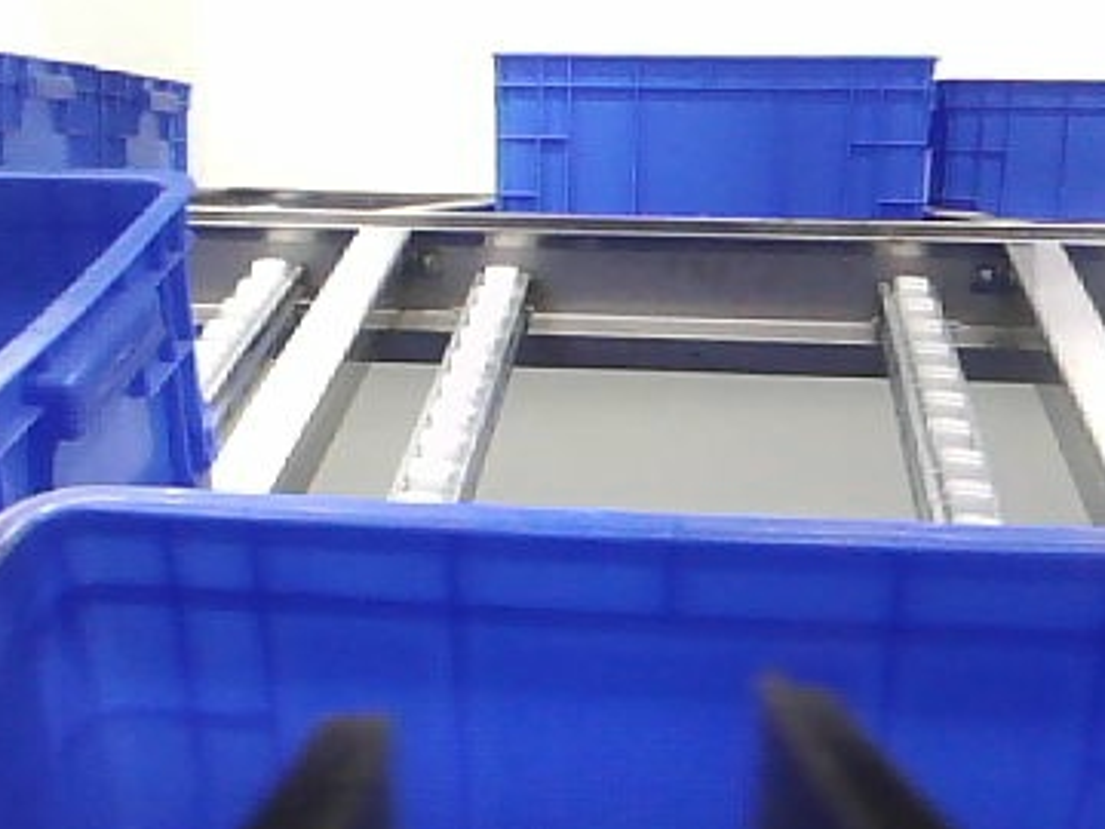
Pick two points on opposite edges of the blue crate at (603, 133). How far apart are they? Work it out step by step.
True span ~ 41.4 cm
Opposite edges: (497, 134), (927, 139)
Span in pixels = sqrt((927 - 497)**2 + (139 - 134)**2) = 430 px
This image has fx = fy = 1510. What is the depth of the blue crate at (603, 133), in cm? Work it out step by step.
Depth = focal length * true span / span in pixels = 1510 * 41.4 / 430 = 145.4 cm
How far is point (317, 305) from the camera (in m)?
1.018
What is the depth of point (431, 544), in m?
0.476
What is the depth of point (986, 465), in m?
0.843
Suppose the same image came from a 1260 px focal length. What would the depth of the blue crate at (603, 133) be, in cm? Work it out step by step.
Depth = focal length * true span / span in pixels = 1260 * 41.4 / 430 = 121.3 cm
